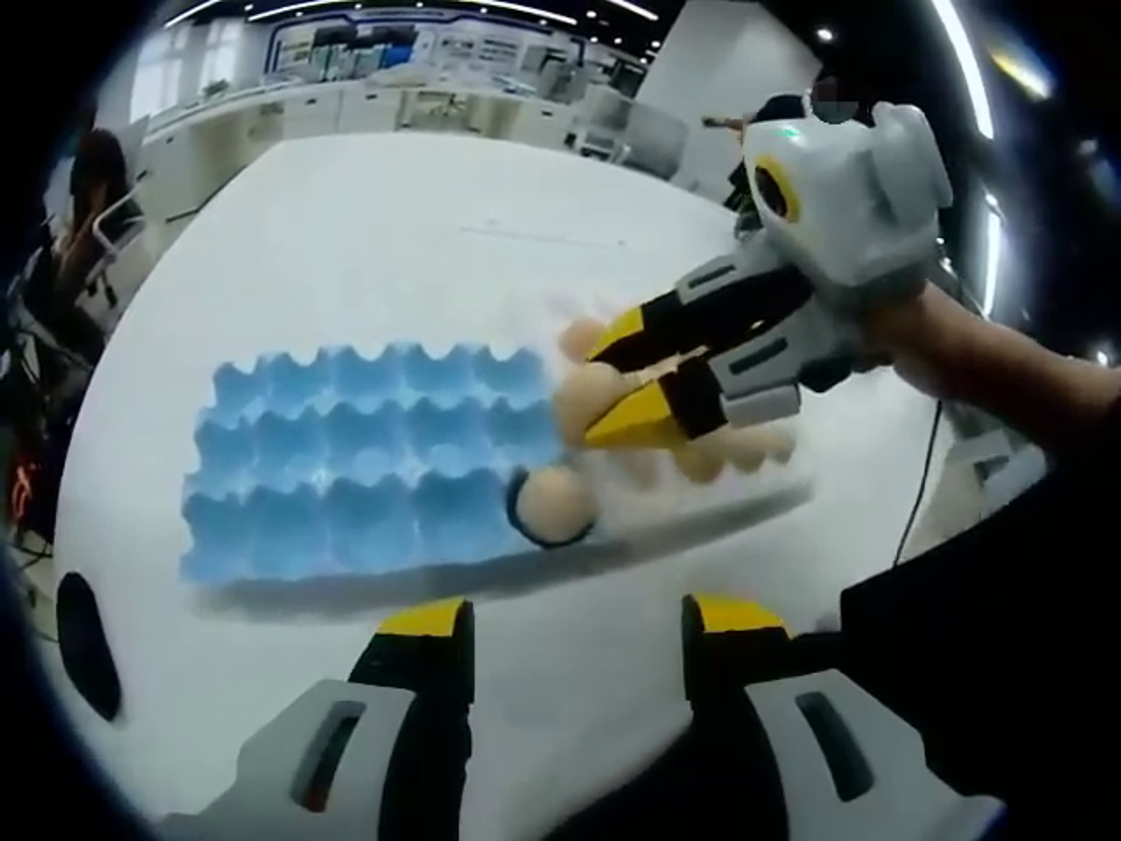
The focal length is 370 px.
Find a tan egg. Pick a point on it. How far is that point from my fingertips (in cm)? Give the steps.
Where the fingertips would meet: pixel (565, 570), depth ≈ 12.4 cm
Tan egg: pixel (557, 508), depth ≈ 18.3 cm
Forward = object depth - fingertip depth = 18.3 - 12.4 = 5.9 cm
Right of the fingertips ≈ -0.5 cm
Down from the fingertips ≈ -0.9 cm
Straight-line distance = √(forward² + right² + down²) = √(5.9² + (-0.5)² + (-0.9)²) = 6.0 cm
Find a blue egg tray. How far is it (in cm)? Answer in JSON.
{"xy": [347, 463], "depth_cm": 17.4}
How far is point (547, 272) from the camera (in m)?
0.399
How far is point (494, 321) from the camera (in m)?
0.319
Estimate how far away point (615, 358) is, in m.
0.198
